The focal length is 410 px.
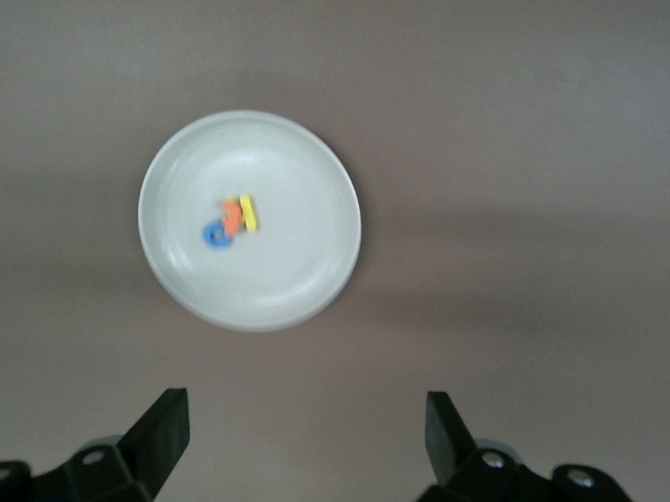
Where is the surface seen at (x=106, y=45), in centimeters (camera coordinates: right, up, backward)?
(-19.7, 17.6, -34.1)

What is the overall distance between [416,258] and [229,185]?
18.9 cm

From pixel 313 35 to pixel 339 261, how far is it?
7.76 inches

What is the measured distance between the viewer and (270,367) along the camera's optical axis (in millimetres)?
432

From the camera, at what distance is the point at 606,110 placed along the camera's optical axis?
1.163ft

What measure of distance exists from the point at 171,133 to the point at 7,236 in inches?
7.76

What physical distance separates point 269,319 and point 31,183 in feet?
0.841

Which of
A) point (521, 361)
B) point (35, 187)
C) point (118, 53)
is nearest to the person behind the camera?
point (118, 53)

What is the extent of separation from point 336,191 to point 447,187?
0.104m

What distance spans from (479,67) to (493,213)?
5.13 inches

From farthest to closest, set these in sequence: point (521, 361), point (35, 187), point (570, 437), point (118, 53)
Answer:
point (570, 437)
point (521, 361)
point (35, 187)
point (118, 53)

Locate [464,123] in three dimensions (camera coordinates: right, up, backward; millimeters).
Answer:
(112, 114, -358)

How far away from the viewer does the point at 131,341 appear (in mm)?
424

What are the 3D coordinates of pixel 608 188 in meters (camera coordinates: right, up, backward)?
(0.253, 0.060, -0.374)

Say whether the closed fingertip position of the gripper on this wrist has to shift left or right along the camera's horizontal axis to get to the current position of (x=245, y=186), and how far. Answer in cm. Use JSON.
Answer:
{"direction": "left", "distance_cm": 7.3}

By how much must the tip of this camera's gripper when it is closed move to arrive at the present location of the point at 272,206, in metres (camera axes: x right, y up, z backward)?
(-0.049, 0.102, -0.212)

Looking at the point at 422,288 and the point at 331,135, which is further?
the point at 422,288

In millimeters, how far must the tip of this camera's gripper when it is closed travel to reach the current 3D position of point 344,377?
282

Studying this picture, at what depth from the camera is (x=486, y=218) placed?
0.383m

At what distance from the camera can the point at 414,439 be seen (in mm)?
459

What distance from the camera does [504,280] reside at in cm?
40.2

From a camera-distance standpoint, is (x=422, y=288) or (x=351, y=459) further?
(x=351, y=459)

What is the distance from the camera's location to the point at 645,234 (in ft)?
1.271

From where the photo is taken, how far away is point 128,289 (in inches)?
16.03

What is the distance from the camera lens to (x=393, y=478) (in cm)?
47.7

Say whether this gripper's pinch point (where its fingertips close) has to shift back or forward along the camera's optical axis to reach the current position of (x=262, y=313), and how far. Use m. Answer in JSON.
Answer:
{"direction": "forward", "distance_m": 0.234}
